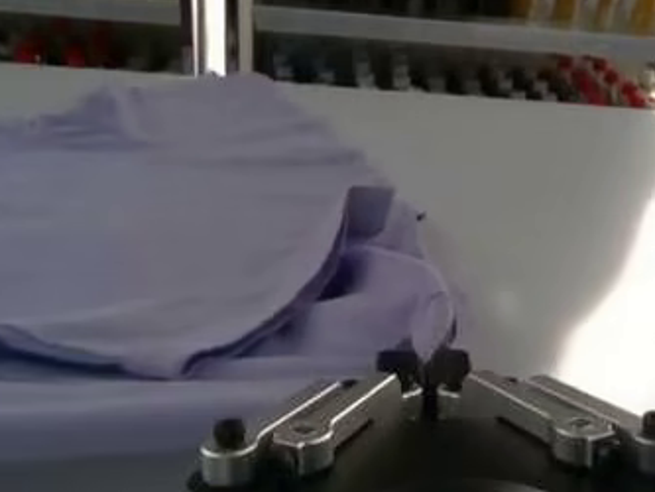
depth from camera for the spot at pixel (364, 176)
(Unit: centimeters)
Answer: 42.9
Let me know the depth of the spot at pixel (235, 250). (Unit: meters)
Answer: 0.354
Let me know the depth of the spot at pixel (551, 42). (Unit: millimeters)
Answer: 1047
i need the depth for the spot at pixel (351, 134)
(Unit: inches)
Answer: 19.4
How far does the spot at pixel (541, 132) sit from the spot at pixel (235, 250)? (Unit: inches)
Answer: 11.7
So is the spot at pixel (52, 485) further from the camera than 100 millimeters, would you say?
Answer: yep
